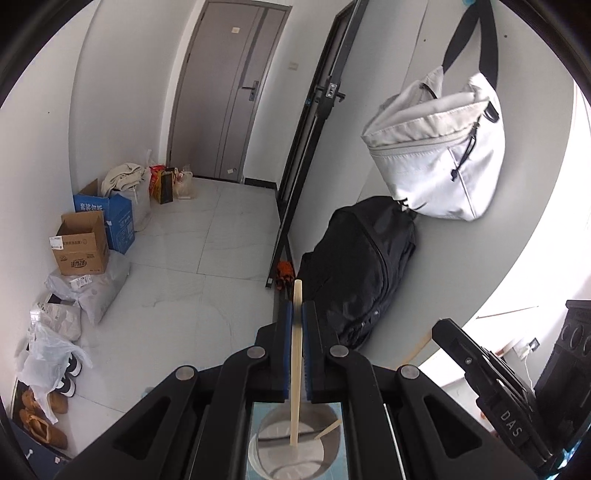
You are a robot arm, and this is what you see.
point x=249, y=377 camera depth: 2.7 inches.
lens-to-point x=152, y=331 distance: 30.6 inches.
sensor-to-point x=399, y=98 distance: 11.3 inches.
